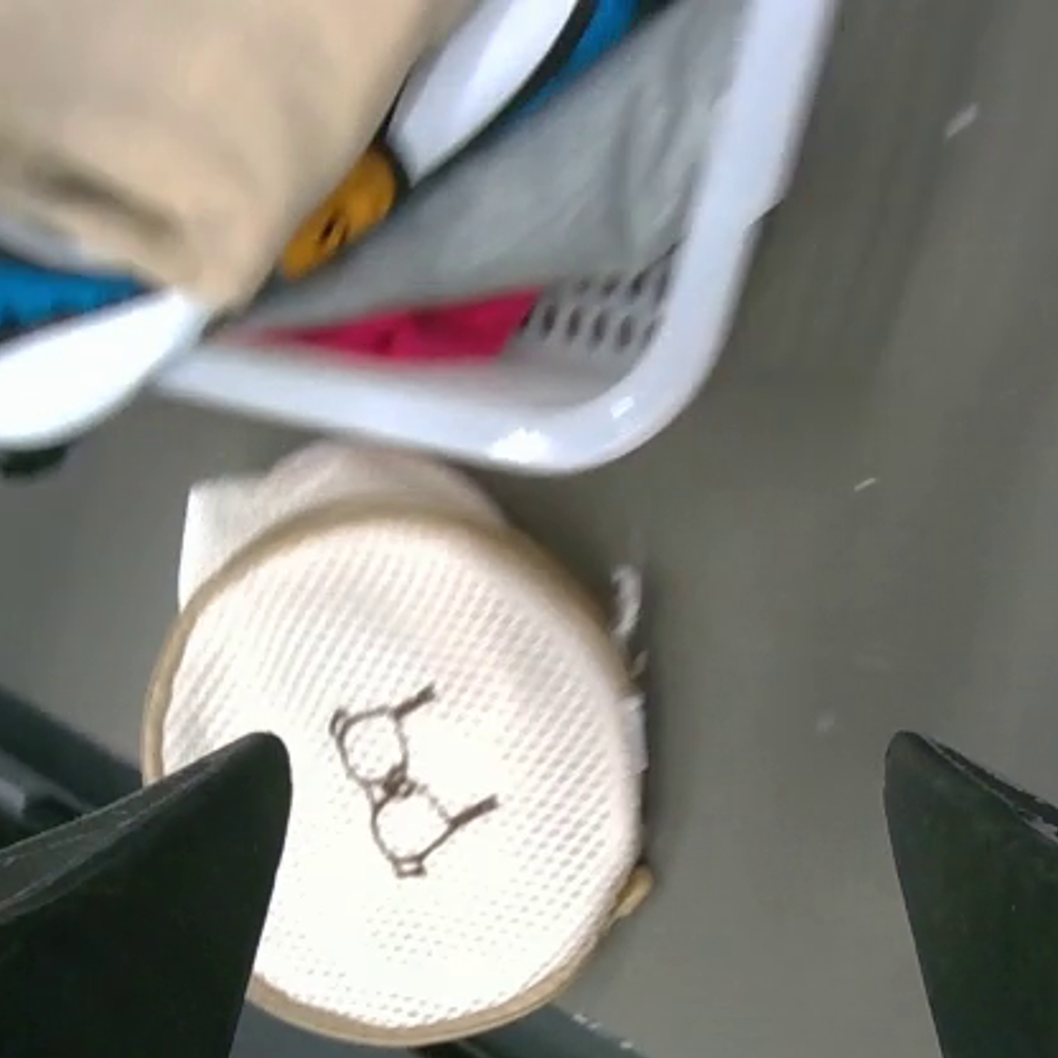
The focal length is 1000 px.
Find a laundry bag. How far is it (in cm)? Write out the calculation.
Pixel: (443, 687)
Endpoints: (272, 475), (524, 1014)
Span in pixels = √((524 − 272)² + (1014 − 475)²) = 595 px
Physical span ≈ 19.3 cm
Depth = focal length × physical span ÷ span in pixels = 1000 × 19.3 ÷ 595 = 32.4 cm
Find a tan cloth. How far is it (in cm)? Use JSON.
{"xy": [171, 133], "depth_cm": 24.5}
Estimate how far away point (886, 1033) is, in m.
0.289
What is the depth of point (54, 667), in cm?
43.6
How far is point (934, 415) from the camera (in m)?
0.287
